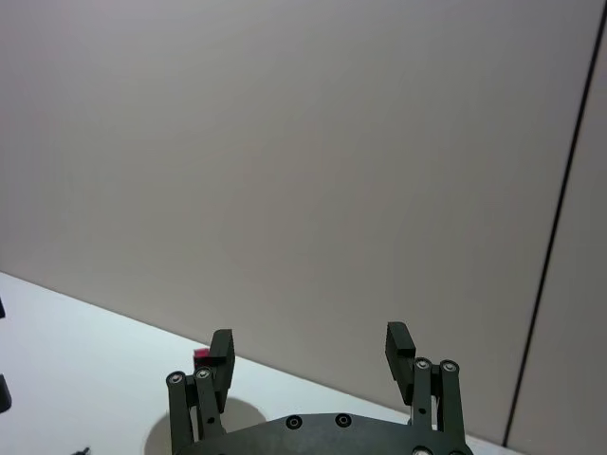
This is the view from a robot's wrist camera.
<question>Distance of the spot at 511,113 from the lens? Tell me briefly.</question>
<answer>34.3 cm, roughly.</answer>
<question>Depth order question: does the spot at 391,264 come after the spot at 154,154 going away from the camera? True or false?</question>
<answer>False</answer>
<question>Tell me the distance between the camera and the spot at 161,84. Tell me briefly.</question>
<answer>It's roughly 51.0 cm from the lens.</answer>
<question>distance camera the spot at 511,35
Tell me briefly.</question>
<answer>Its depth is about 33.1 cm.</answer>
